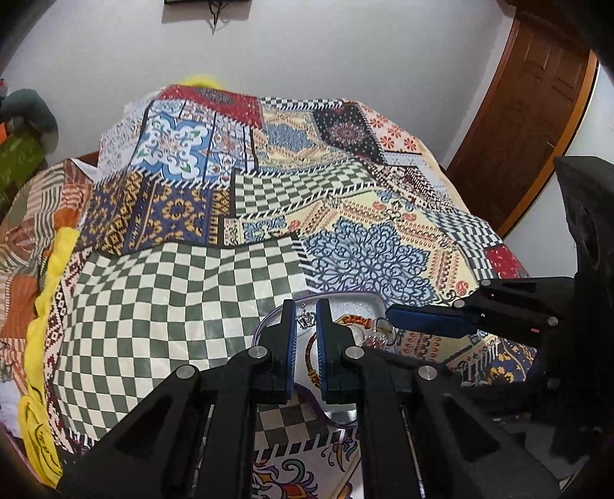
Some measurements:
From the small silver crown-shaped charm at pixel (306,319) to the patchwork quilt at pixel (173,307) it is 10 cm.
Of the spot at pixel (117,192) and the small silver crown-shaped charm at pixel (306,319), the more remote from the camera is the spot at pixel (117,192).
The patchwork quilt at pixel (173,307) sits 16 cm from the camera.
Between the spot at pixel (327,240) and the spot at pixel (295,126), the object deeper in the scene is the spot at pixel (295,126).
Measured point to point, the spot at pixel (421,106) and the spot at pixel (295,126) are 141 cm apart.
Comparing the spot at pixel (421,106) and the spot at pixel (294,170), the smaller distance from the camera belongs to the spot at pixel (294,170).
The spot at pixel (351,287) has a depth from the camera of 20 cm.
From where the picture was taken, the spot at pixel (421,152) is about 56 cm away.
